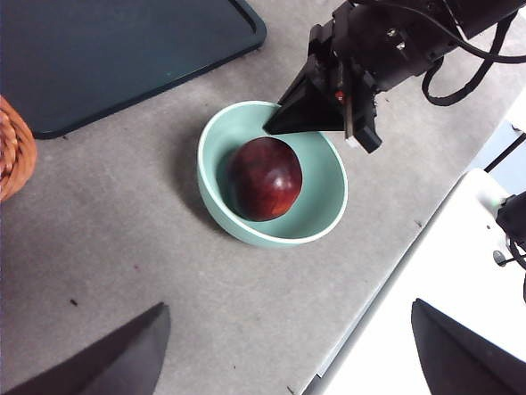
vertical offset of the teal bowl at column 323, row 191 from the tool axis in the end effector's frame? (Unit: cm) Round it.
Down: 3 cm
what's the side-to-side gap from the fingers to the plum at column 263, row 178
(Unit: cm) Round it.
Left: 2 cm
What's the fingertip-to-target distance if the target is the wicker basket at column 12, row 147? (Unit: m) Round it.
0.19 m
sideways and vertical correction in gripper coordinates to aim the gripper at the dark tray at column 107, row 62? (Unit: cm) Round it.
Left: 15 cm, then up: 7 cm
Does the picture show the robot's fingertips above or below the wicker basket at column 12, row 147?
Below
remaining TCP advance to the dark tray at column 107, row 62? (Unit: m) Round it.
0.25 m
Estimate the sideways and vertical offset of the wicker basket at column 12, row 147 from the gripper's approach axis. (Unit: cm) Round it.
Left: 15 cm, then up: 3 cm
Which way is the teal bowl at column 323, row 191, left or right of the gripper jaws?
Right
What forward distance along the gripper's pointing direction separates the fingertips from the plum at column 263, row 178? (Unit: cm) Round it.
18 cm
